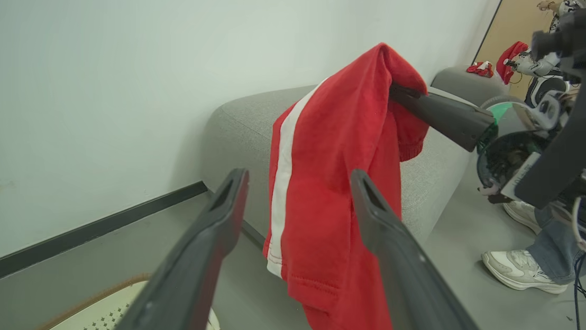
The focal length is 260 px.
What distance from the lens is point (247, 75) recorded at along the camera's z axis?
745 mm

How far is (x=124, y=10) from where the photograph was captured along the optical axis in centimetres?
46.6

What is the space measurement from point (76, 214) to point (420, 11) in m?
1.737

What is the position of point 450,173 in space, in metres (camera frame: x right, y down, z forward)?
(0.368, 0.019, 0.587)

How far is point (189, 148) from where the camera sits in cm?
72.8

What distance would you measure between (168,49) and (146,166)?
293 mm

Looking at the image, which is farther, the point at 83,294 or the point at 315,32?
the point at 315,32

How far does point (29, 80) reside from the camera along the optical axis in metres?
0.415

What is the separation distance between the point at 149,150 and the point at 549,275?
3.731 feet

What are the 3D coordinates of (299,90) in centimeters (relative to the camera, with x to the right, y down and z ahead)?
(2.2, -22.7, 78.9)

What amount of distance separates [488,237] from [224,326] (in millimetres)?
935

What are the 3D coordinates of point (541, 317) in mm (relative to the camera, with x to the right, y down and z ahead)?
(680, 418, 645)

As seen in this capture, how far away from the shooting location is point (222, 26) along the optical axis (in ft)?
2.037

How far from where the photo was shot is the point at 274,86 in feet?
2.769

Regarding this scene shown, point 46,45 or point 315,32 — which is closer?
point 46,45

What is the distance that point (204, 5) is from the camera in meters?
0.565

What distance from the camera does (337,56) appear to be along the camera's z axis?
102.4 cm

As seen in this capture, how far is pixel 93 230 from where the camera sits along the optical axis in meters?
0.620

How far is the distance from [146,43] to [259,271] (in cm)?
57.4

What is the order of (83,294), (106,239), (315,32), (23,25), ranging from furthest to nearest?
(315,32)
(106,239)
(83,294)
(23,25)

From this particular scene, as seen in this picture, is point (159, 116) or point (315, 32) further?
point (315, 32)

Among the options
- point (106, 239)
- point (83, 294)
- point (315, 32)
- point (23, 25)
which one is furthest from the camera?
point (315, 32)

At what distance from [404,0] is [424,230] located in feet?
3.971
